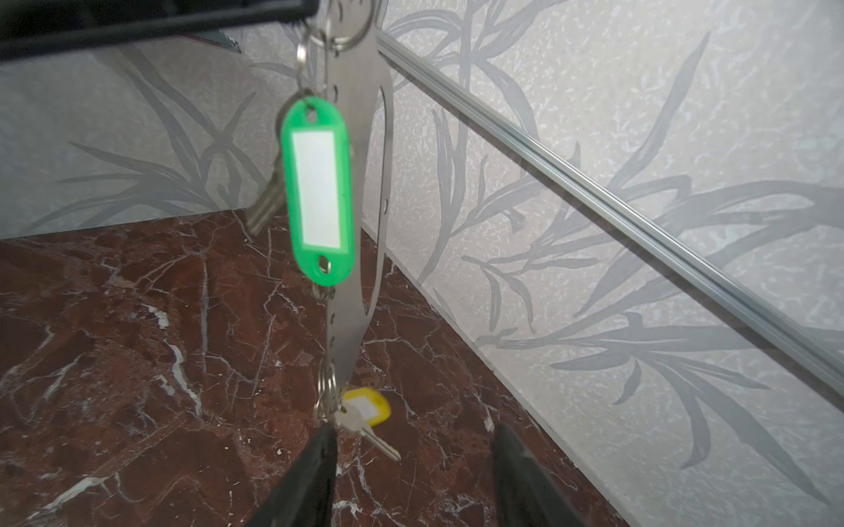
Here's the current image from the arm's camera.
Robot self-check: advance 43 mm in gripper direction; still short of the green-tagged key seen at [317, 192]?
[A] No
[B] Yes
A
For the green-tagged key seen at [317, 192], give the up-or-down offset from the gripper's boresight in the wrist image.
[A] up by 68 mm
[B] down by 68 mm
A
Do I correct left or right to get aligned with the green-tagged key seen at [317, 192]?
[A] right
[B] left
B
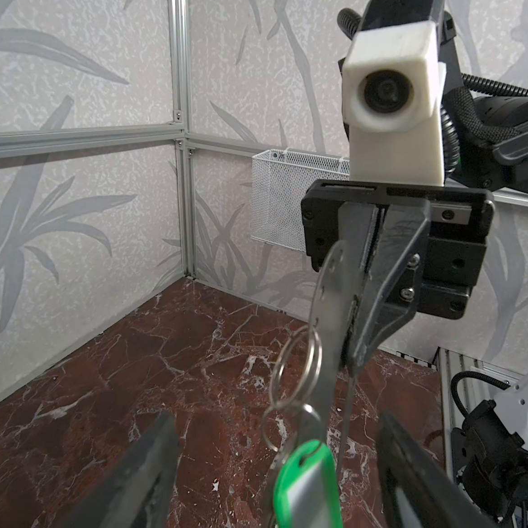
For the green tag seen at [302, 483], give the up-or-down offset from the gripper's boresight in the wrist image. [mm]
down by 3 mm
